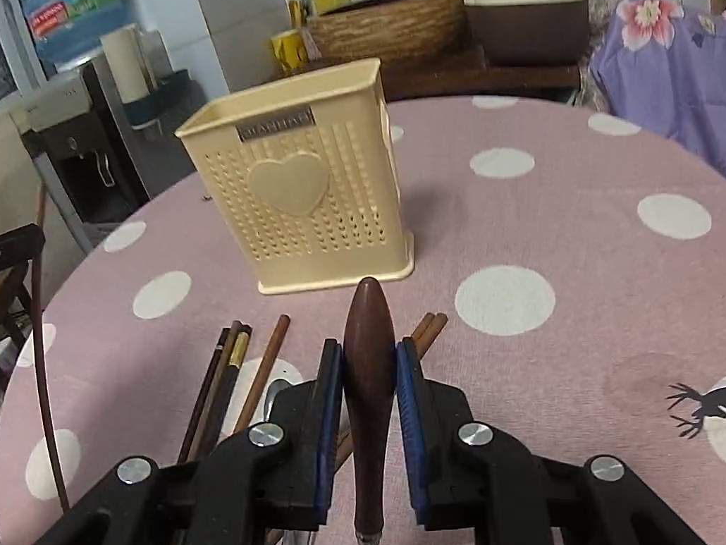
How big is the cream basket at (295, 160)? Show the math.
Real span ≈ 16.9 cm
Edges: (275, 82), (313, 289)
Apparent span = √((313 − 275)² + (289 − 82)²) = 210 px
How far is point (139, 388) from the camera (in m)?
0.301
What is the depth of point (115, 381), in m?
0.312
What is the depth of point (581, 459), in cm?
18.6
